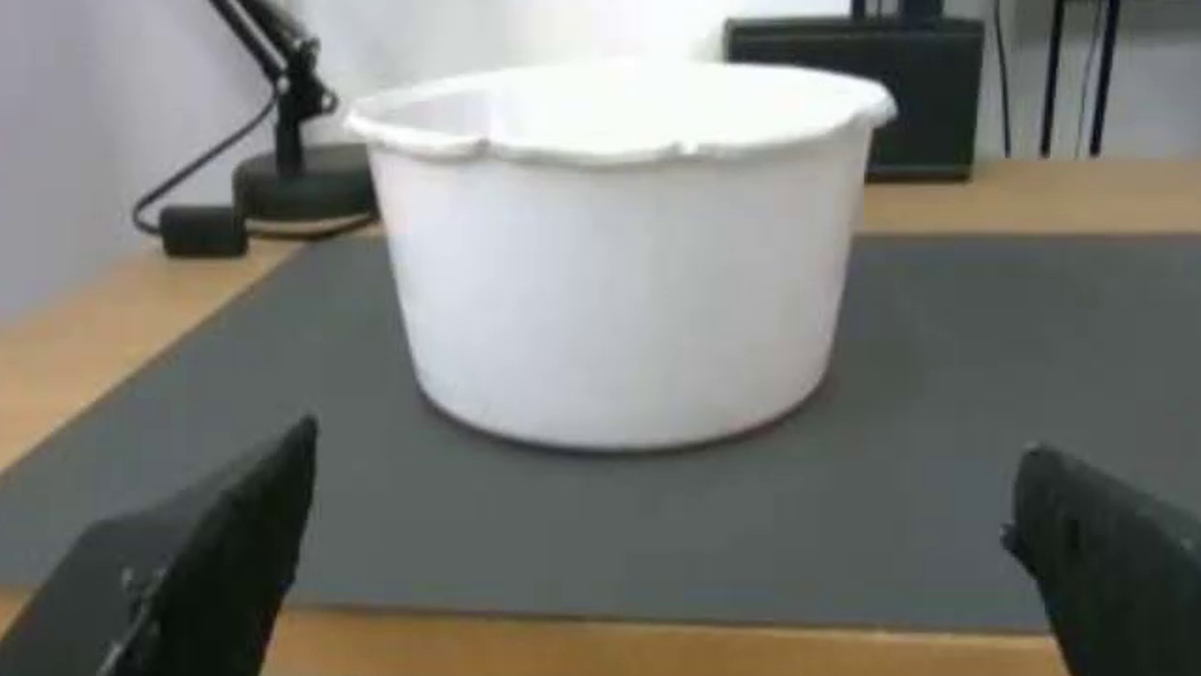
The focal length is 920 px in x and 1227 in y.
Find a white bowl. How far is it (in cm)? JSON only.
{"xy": [622, 232], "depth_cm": 32.8}
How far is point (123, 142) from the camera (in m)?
0.95
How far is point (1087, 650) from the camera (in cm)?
11.2
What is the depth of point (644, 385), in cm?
35.5
